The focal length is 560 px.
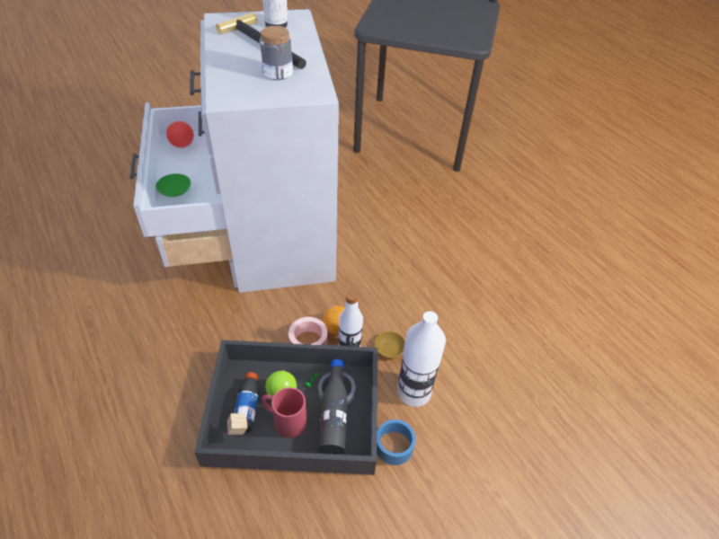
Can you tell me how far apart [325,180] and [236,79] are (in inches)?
12.17

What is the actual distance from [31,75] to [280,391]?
197.0cm

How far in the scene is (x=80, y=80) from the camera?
237.3cm

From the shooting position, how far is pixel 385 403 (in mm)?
1405

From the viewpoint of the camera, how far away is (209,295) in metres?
1.617

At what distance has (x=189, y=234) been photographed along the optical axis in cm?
160.0

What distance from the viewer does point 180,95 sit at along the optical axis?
2324 millimetres

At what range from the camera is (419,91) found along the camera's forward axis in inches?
95.52

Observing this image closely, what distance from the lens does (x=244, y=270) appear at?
1565mm

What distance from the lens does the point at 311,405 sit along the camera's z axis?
4.561 feet

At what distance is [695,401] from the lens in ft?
4.746

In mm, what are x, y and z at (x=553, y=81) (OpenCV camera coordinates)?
(877, -853, 2531)

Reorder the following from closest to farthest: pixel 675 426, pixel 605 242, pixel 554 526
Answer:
pixel 554 526
pixel 675 426
pixel 605 242

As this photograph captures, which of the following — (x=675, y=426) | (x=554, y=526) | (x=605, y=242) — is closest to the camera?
(x=554, y=526)

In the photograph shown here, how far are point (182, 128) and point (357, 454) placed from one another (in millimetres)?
1035

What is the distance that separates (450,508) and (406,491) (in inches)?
4.03

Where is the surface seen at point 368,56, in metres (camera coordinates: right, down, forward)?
(0.044, -1.000, 2.620)

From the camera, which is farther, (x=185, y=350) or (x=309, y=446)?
(x=185, y=350)

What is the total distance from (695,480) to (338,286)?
101.9 cm

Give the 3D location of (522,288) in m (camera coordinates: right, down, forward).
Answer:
(0.491, 0.058, 1.683)

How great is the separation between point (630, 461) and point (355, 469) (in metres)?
0.657

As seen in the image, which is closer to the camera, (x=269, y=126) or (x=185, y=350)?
(x=269, y=126)
